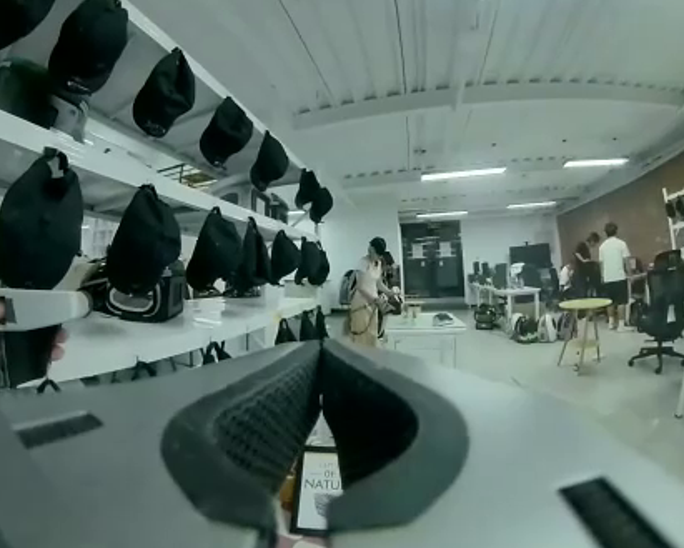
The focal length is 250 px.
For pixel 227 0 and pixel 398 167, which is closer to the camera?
pixel 227 0

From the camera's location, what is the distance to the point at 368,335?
2.552m

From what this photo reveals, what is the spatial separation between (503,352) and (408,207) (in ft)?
9.220

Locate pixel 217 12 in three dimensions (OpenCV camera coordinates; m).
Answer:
(-0.807, -1.680, 0.957)

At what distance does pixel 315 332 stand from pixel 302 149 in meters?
2.616

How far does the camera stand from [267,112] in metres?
2.166

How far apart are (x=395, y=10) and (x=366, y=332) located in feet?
8.895

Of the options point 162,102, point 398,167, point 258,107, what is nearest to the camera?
point 162,102

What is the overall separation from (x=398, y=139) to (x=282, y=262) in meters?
2.663

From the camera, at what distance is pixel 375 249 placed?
2.569 m

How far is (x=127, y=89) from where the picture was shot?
1.771ft

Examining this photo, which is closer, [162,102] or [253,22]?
[162,102]

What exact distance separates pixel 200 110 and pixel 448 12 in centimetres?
174.4

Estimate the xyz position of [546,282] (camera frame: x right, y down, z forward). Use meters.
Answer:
(3.584, 0.295, 3.856)

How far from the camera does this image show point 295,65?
158.7 centimetres

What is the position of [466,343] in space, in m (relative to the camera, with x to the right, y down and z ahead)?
(1.880, 1.102, 3.690)

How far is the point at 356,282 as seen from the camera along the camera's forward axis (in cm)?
260.3

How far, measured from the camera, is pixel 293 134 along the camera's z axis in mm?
2402

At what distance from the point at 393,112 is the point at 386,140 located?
3.053 feet

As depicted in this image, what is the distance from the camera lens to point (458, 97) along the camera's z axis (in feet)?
5.673

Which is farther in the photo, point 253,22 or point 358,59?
point 358,59

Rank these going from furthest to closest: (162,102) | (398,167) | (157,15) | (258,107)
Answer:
1. (398,167)
2. (258,107)
3. (157,15)
4. (162,102)

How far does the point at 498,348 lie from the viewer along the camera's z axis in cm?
326.9
